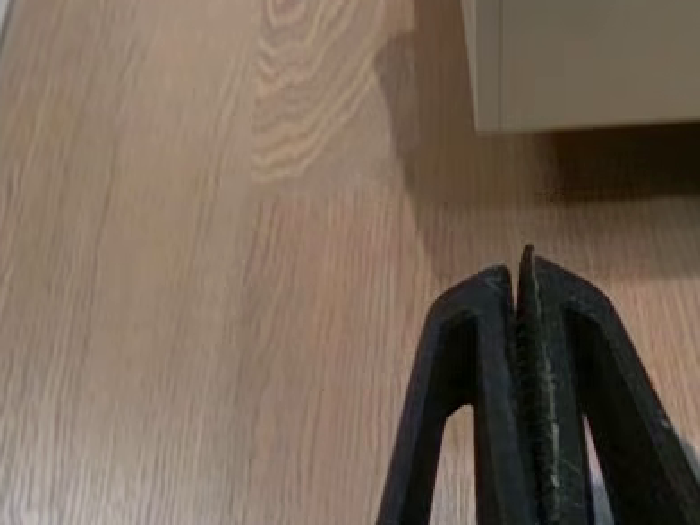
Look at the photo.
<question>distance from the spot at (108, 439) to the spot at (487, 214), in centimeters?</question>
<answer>37</answer>
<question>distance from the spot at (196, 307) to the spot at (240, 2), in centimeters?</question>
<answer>39</answer>
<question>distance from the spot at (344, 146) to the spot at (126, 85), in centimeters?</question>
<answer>24</answer>
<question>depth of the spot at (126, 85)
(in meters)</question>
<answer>1.15</answer>
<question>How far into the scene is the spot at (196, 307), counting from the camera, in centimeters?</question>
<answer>96</answer>
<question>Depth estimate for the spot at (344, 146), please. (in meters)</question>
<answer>1.07</answer>
